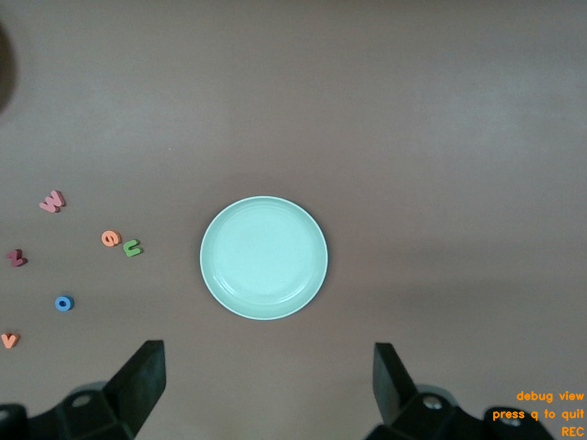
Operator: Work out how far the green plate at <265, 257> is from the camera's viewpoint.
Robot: 0.572 meters.
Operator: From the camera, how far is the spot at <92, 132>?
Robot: 0.546 meters.
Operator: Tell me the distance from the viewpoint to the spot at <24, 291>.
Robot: 0.581 meters.
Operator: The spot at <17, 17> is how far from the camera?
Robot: 0.520 meters.
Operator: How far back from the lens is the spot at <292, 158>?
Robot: 0.555 meters.
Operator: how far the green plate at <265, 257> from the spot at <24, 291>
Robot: 0.405 meters.
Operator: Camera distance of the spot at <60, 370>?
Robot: 0.603 meters.
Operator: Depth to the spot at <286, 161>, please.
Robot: 0.556 meters.
